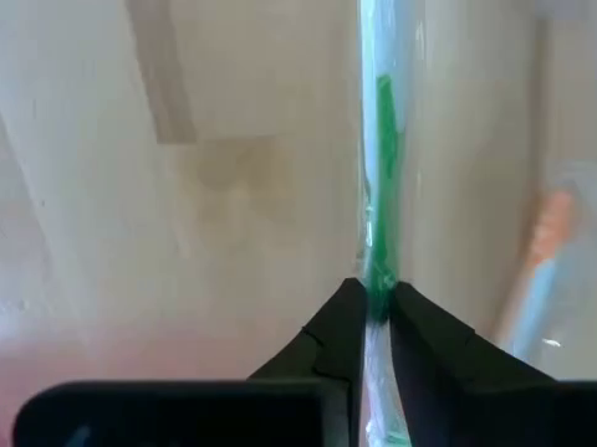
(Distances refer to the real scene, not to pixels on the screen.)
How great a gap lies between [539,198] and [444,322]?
77mm

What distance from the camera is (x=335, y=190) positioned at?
0.425 feet

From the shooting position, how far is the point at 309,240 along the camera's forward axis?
0.136 metres

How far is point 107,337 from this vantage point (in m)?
0.152

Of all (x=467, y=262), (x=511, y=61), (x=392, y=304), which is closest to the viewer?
(x=392, y=304)

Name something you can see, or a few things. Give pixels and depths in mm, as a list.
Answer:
- wrapped green toothbrush [379, 149]: 124 mm

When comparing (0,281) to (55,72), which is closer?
(55,72)

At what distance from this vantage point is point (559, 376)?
151 mm

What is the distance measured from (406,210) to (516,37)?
0.198ft

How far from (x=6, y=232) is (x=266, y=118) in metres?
0.093

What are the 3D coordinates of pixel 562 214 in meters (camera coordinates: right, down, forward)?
(0.090, -0.003, 0.127)

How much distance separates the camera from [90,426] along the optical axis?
38 millimetres

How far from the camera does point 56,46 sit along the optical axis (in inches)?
4.72

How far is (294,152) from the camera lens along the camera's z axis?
0.126m

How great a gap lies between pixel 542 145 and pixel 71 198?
0.151m

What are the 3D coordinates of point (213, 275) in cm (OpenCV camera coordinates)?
(-2.9, 1.8, 14.2)

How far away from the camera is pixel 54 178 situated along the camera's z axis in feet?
0.436

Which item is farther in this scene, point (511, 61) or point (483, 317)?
point (483, 317)
